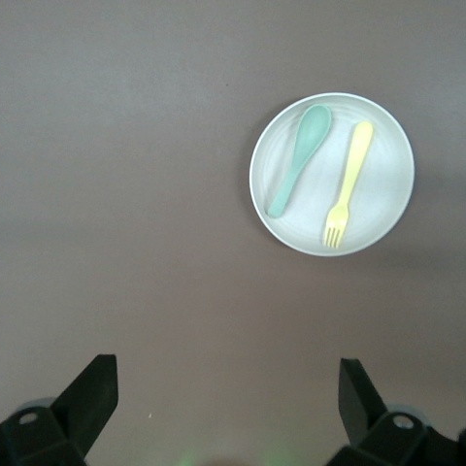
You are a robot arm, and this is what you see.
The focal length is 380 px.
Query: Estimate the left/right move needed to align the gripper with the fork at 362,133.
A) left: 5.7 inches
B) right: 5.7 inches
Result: B) right: 5.7 inches
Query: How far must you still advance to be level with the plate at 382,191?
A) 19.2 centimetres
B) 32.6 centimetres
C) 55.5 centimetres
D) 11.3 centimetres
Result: B) 32.6 centimetres
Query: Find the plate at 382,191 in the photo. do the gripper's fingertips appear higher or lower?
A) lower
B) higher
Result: A) lower
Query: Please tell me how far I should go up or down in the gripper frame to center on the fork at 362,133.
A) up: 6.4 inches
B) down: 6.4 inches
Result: A) up: 6.4 inches
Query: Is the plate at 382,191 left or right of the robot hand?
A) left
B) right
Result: B) right
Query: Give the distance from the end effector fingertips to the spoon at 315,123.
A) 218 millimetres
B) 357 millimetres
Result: B) 357 millimetres
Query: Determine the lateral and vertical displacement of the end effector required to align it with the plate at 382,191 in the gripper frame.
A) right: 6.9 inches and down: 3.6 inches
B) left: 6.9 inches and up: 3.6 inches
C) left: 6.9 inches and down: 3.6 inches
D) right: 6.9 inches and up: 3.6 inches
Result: D) right: 6.9 inches and up: 3.6 inches
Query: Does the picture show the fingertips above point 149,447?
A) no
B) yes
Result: B) yes
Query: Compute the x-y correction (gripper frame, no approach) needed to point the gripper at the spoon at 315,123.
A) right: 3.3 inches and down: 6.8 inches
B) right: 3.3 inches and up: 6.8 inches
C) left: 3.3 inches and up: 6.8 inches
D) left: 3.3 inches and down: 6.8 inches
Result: B) right: 3.3 inches and up: 6.8 inches
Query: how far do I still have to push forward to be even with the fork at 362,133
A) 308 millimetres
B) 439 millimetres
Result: A) 308 millimetres
